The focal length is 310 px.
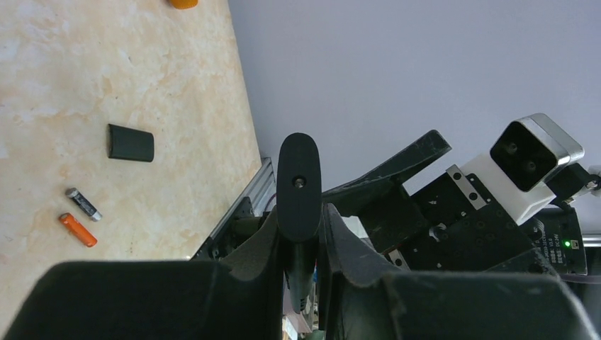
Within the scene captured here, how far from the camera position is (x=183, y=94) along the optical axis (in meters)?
0.497

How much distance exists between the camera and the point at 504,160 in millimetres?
227

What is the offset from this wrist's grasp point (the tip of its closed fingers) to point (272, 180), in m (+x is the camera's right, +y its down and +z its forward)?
(-0.098, 0.013, 0.759)

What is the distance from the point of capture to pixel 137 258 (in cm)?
37.6

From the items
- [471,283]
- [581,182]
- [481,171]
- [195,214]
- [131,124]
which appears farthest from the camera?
[195,214]

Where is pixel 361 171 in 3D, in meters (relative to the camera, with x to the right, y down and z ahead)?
(0.158, 0.003, 0.863)

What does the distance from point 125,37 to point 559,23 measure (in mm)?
830

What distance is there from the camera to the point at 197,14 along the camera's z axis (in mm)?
554

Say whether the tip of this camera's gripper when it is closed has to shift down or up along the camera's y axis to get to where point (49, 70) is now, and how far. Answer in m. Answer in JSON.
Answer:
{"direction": "up", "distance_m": 0.113}

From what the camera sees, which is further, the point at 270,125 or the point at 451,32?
the point at 270,125

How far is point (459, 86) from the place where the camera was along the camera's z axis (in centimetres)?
73.2

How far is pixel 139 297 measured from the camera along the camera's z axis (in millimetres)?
31

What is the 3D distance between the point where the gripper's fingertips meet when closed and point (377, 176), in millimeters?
104

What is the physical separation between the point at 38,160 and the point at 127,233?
129 millimetres

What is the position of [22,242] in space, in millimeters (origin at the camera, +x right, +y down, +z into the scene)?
(-237, 61, 253)

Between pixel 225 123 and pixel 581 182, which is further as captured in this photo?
pixel 225 123

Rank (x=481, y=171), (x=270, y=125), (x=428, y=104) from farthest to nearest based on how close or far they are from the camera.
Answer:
(x=270, y=125) → (x=428, y=104) → (x=481, y=171)

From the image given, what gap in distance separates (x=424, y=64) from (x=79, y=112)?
690mm

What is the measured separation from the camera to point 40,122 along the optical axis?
273mm

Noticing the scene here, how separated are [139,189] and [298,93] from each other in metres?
0.510

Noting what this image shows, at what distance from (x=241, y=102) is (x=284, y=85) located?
137 mm

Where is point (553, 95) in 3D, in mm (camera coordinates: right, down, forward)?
(579, -173, 707)

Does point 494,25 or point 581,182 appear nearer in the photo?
point 581,182

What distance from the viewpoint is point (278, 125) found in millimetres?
848

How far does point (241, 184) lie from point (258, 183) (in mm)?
104

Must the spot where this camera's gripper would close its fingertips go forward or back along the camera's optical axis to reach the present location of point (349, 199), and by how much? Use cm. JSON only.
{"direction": "forward", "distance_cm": 8.7}

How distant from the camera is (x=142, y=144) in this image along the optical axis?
38.3 cm
